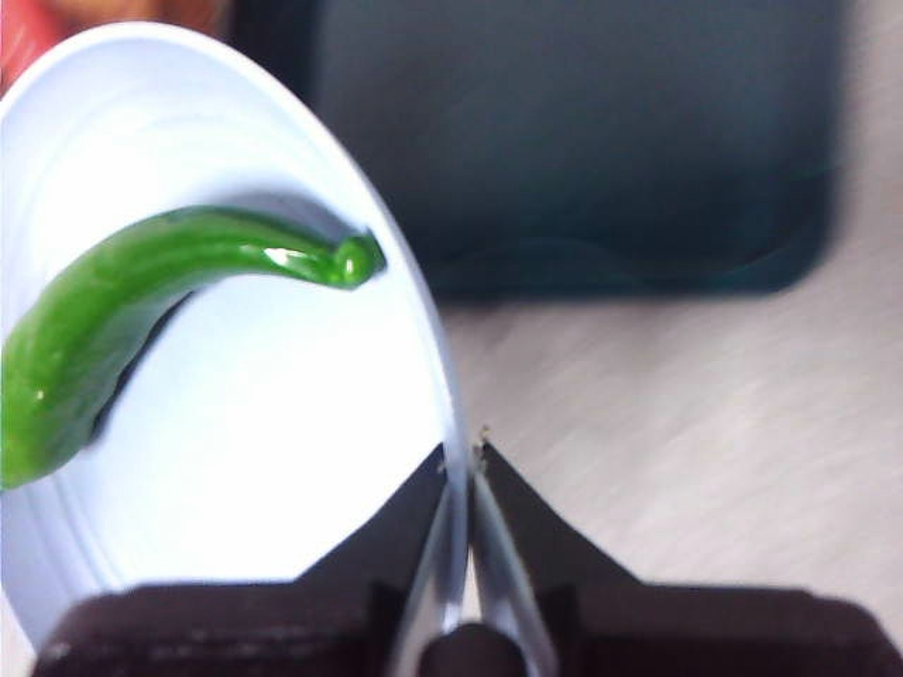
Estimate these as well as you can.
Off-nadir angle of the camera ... 29 deg
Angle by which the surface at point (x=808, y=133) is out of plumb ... 85 deg
